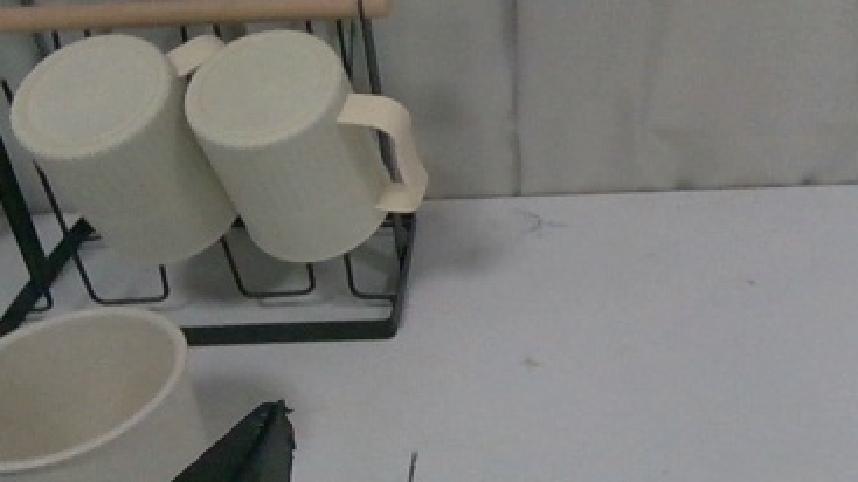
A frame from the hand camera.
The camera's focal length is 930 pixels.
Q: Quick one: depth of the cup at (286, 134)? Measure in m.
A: 0.415 m, roughly.
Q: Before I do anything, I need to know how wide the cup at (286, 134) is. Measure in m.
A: Around 0.087 m, I'd say.
